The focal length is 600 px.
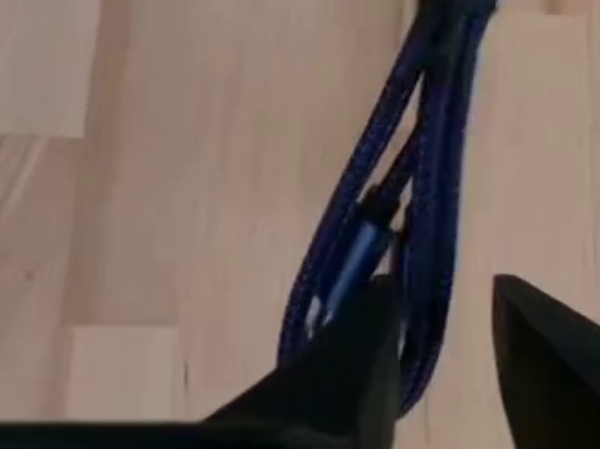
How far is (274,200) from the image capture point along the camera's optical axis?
0.267 metres

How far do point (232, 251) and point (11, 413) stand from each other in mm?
105

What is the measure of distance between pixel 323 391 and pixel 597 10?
28.7 cm

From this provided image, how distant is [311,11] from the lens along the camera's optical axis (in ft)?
0.914

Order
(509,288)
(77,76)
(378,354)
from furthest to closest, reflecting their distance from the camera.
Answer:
(77,76) → (509,288) → (378,354)

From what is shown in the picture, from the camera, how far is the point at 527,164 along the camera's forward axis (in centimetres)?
26.7

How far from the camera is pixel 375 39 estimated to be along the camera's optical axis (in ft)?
0.906

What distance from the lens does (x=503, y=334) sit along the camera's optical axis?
0.308ft

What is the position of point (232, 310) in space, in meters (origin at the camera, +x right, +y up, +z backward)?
(-0.027, -0.036, -0.262)

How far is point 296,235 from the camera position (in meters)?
0.265

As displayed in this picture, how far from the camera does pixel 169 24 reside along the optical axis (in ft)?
0.915

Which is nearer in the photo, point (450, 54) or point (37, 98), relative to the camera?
point (450, 54)

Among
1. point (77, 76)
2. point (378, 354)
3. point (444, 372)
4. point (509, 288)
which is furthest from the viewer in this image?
point (77, 76)

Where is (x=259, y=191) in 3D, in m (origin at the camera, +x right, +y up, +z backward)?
(-0.017, 0.015, -0.268)

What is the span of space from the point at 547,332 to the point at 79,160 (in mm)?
236

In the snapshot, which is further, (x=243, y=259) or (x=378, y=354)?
(x=243, y=259)

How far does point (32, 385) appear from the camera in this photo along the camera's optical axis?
26.0 centimetres

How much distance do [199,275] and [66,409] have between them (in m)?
0.073

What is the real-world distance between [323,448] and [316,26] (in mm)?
259

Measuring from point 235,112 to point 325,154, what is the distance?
0.044 metres

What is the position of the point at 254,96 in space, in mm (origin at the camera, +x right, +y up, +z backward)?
(-20, 58, -274)

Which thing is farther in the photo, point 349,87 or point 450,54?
point 349,87

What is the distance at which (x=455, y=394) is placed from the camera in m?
0.255
